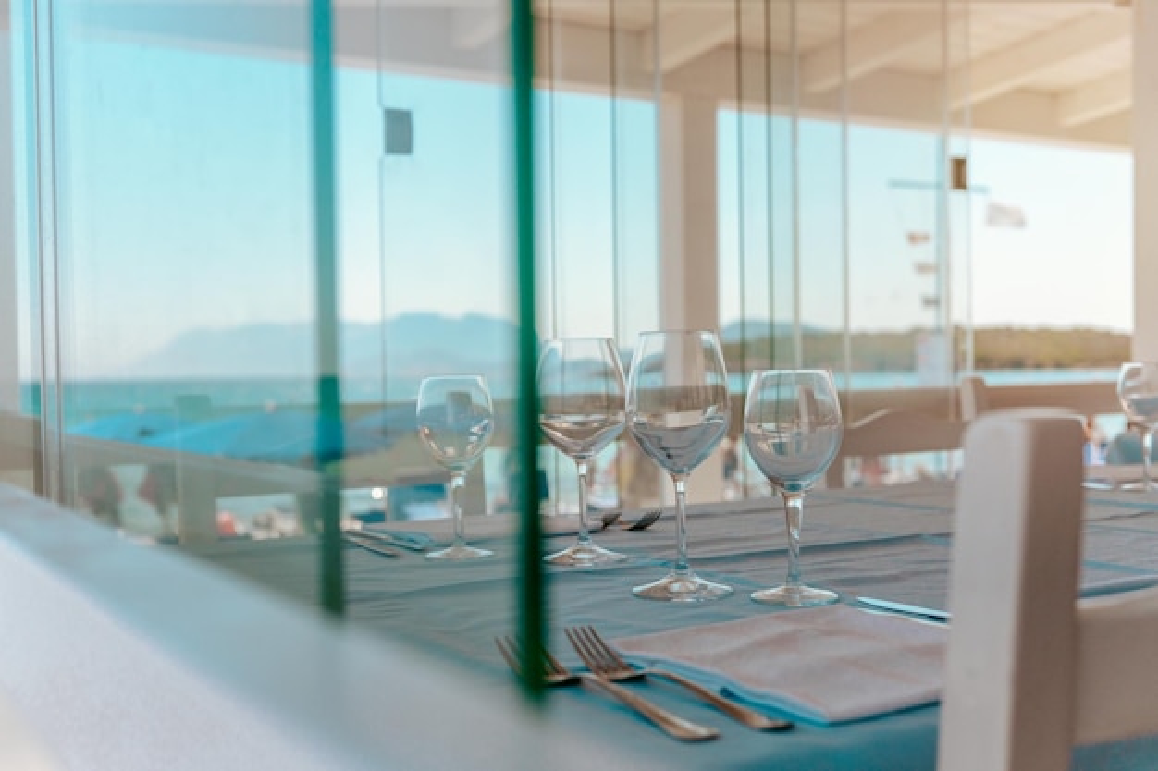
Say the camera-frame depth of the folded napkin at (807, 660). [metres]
It's 1.33m away.
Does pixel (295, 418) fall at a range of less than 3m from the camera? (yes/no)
yes
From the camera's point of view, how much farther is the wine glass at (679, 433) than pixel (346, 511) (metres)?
About 0.32m further away.
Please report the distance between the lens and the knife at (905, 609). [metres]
About 1.50m from the camera.
